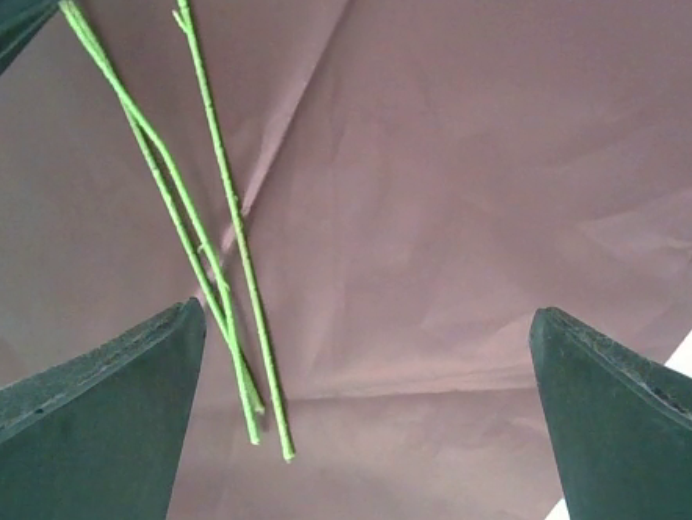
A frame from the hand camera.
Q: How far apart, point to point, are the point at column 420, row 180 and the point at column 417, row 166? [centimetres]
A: 0.8 centimetres.
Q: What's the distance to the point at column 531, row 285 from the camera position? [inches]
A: 13.6 inches.
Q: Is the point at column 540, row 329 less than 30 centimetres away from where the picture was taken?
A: Yes.
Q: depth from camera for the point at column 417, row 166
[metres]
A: 0.360 metres.
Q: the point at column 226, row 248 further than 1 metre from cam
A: No.
